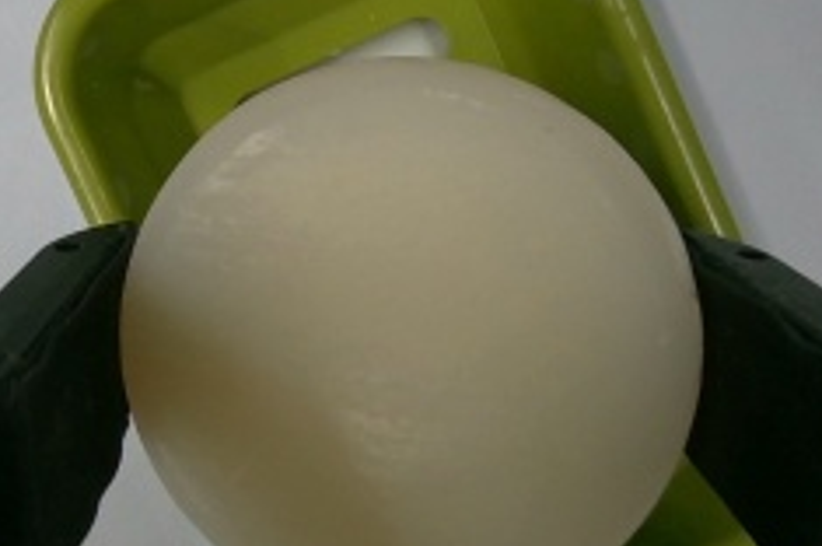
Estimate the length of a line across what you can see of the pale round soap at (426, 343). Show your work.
Physical size ≈ 6.1 cm
Endpoints: (124, 343), (697, 343)
Size in pixels = 697 − 124 = 573 px
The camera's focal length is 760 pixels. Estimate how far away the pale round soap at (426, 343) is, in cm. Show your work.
Depth = focal length × physical size ÷ size in pixels = 760 × 6.1 ÷ 573 = 8.1 cm
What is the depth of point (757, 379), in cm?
7.6
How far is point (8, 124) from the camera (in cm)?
15.6
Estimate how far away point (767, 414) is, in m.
0.07
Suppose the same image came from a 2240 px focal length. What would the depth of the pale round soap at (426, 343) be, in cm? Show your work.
Depth = focal length × physical size ÷ size in pixels = 2240 × 6.1 ÷ 573 = 23.8 cm
